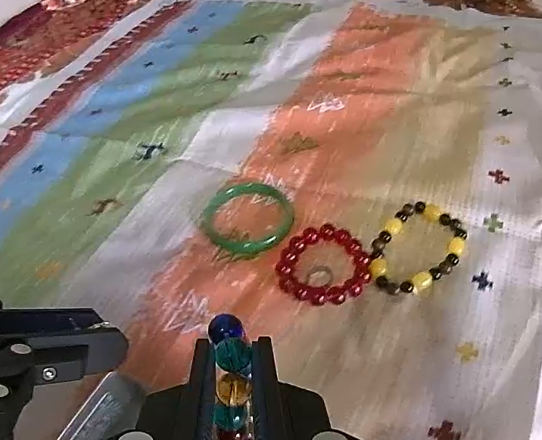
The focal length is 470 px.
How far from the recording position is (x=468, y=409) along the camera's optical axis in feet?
0.816

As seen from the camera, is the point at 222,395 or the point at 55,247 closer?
the point at 222,395

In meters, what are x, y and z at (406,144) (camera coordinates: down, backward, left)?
(-0.072, -0.421, -0.127)

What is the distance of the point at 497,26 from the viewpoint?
574mm

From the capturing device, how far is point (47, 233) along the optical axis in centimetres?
40.1

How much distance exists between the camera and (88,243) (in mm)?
383

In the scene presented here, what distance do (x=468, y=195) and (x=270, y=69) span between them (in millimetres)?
295

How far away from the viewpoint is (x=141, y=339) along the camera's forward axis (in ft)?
1.022

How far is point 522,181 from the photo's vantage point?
36.2 centimetres

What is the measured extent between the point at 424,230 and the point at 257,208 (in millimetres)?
139

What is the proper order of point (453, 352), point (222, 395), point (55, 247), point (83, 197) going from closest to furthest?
point (222, 395), point (453, 352), point (55, 247), point (83, 197)

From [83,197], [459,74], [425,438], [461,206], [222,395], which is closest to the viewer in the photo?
[222,395]

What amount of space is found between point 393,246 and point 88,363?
9.78 inches

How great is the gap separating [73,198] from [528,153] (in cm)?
44.0

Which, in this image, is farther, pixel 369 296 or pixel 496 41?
pixel 496 41

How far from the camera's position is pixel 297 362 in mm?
288

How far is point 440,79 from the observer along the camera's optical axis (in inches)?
19.46

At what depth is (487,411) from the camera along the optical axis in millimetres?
244

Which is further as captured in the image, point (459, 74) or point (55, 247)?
point (459, 74)

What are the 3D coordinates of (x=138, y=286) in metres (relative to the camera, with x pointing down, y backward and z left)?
(0.051, -0.344, 0.102)

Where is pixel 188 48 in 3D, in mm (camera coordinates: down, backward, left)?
(-245, -625, 114)

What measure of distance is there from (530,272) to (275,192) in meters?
0.220

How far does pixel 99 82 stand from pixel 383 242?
0.464 meters
